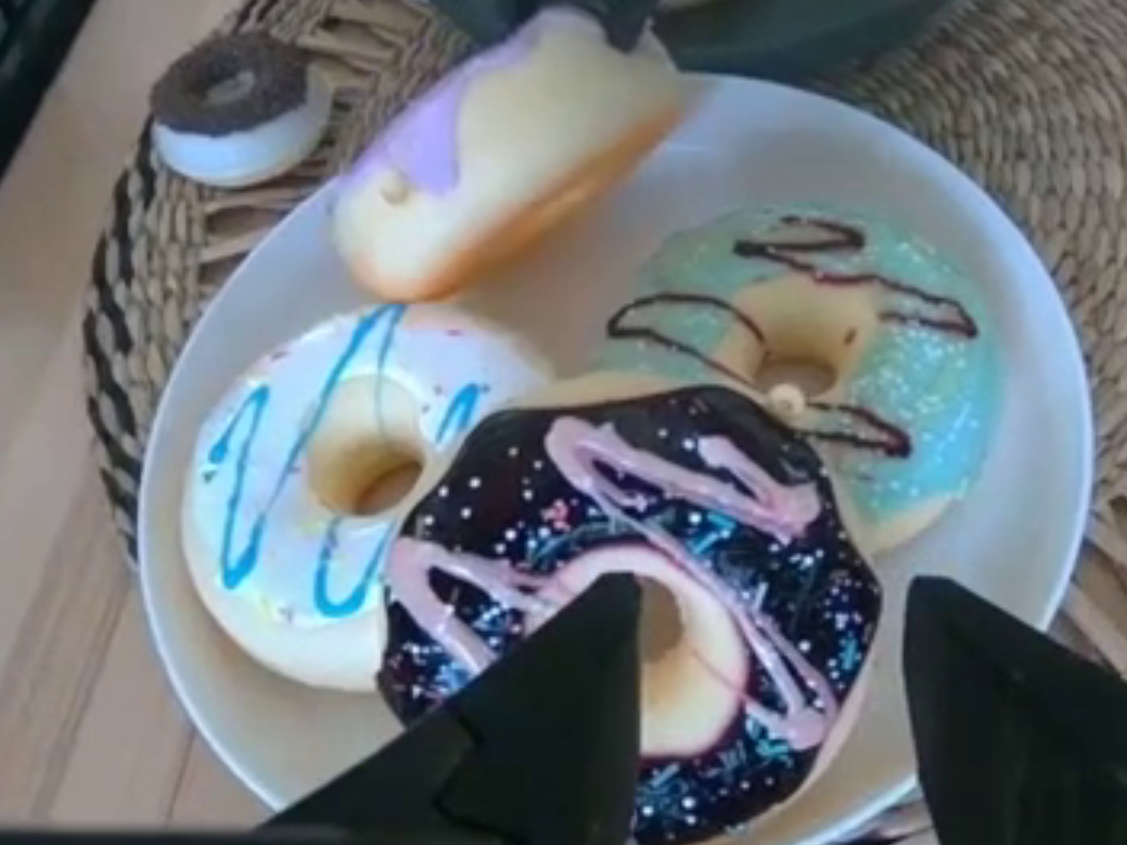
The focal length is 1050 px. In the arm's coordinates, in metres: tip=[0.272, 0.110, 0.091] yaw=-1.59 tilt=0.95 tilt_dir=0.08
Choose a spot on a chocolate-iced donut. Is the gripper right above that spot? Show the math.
Chocolate-iced donut: at (667, 488)
Where the gripper would land: (801, 824)
Gap right in the image: about -0.016 m
Gap up in the image: about 0.037 m
Image right, in the arm's axes = (cos(yaw), sin(yaw)) = (cos(-1.59), sin(-1.59)) = (-0.019, -1.000)
Image up, in the arm's axes = (-sin(yaw), cos(yaw)) = (1.000, -0.019)
Move = gap right * image right + gap up * image up = -0.016 * (-0.019, -1.000) + 0.037 * (1.000, -0.019) = (0.037, 0.015) m
Target = tip + move = (0.272, 0.110) + (0.037, 0.015) = (0.309, 0.125) m
Distance to move = sqrt(0.037^2 + 0.015^2) = 0.040 m
Lined up (within 0.02 m)? 0.040 >= 0.02, so no
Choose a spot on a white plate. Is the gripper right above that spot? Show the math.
White plate: at (773, 145)
Where the gripper would land: (801, 824)
Gap right in the image: about 0.003 m
Gap up in the image: about 0.163 m
Image right, in the arm's axes = (cos(yaw), sin(yaw)) = (cos(-1.59), sin(-1.59)) = (-0.019, -1.000)
Image up, in the arm's axes = (-sin(yaw), cos(yaw)) = (1.000, -0.019)
Move = gap right * image right + gap up * image up = 0.003 * (-0.019, -1.000) + 0.163 * (1.000, -0.019) = (0.163, -0.006) m
Target = tip + move = (0.272, 0.110) + (0.163, -0.006) = (0.435, 0.104) m
Distance to move = sqrt(0.163^2 + (-0.006)^2) = 0.163 m
Lined up (within 0.02 m)? 0.163 >= 0.02, so no
